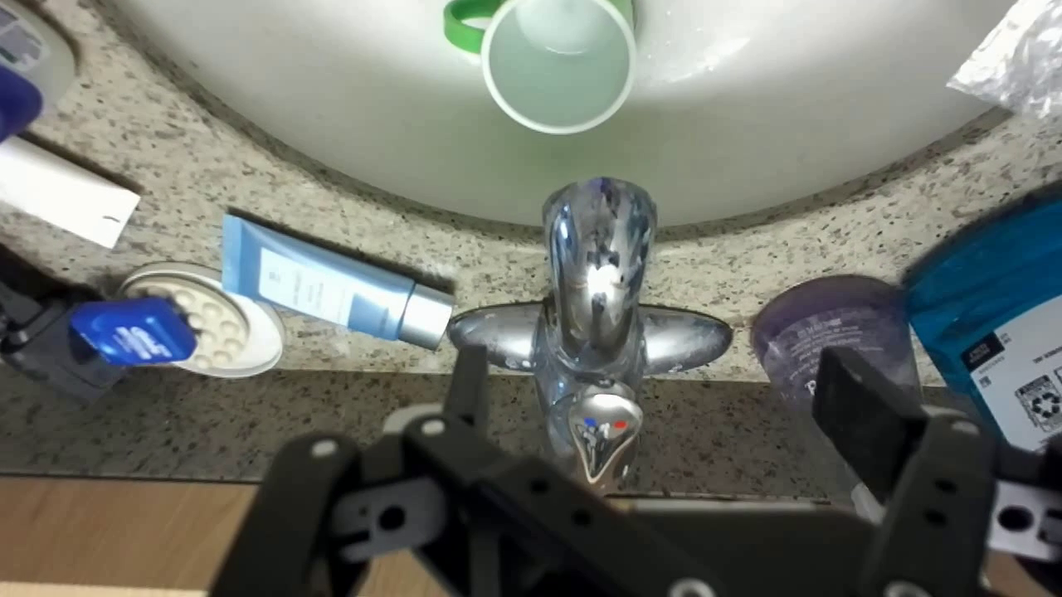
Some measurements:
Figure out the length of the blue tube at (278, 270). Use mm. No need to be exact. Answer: Around 119 mm
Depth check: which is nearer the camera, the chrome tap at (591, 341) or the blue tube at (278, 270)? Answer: The chrome tap
